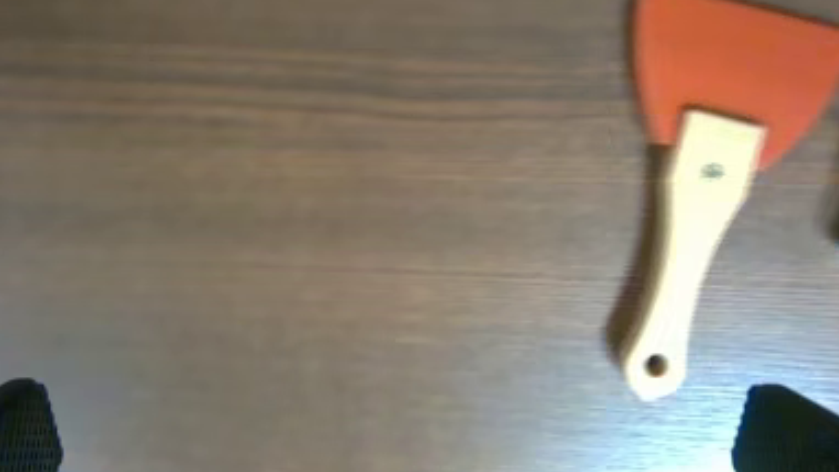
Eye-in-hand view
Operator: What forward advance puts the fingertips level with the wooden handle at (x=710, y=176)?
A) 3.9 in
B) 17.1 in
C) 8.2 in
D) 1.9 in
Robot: C
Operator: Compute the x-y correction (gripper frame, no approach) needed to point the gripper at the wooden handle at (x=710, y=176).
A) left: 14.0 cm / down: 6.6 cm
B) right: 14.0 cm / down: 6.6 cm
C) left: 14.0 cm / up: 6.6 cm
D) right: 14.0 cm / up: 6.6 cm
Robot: B
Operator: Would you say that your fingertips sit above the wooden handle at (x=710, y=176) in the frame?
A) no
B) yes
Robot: A
